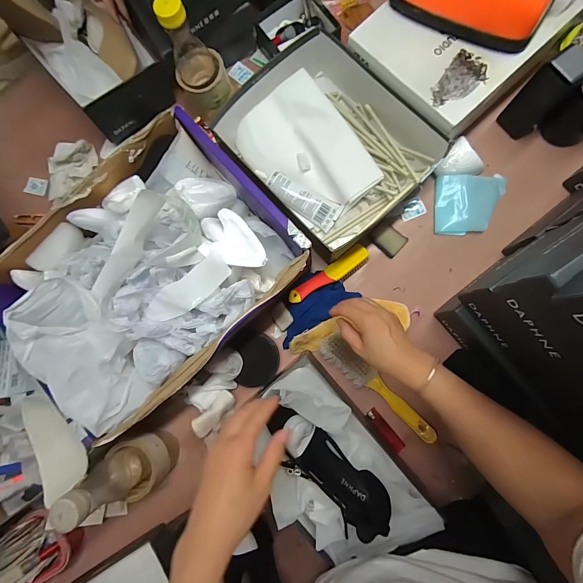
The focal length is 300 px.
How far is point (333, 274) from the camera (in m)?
0.512
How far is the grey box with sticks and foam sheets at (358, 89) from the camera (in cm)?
53.6
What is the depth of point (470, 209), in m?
0.532
